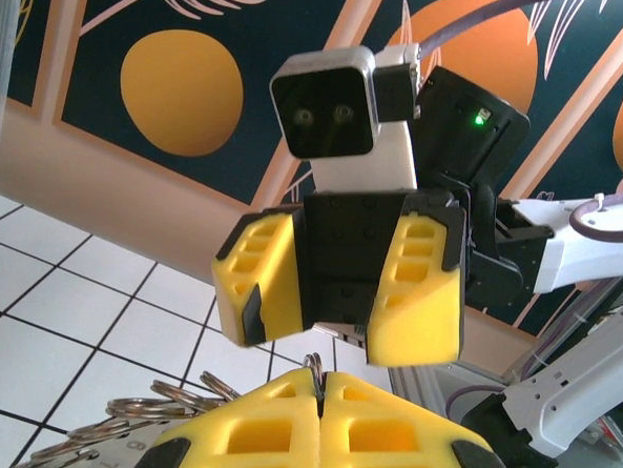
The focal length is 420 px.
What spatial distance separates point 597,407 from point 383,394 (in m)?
0.435

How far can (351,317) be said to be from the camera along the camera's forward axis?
0.214 meters

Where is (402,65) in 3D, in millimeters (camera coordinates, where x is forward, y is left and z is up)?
(168, -37, 67)

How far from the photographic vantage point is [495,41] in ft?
1.869

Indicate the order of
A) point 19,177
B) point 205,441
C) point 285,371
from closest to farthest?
point 205,441 < point 285,371 < point 19,177

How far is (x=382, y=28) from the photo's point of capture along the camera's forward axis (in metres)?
0.565

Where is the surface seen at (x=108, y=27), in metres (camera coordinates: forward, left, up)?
(0.568, 0.277, 0.281)

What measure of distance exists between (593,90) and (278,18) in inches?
17.99

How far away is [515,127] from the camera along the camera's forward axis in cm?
25.1

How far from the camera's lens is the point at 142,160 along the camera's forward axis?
645mm

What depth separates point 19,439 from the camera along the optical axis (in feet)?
1.115

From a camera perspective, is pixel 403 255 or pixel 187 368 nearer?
pixel 403 255

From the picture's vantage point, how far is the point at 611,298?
2.271 feet

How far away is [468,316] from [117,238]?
618 mm

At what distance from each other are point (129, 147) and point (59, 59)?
0.147 m

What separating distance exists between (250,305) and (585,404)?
40.8 cm

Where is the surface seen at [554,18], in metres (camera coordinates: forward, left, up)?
(0.556, -0.324, 0.287)

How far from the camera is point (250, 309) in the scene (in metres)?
0.145

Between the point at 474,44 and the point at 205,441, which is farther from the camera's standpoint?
the point at 474,44

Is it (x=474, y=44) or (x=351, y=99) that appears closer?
(x=351, y=99)

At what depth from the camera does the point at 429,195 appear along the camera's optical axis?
7.12 inches

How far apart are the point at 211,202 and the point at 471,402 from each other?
555 millimetres

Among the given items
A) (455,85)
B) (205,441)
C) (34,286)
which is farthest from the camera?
(34,286)
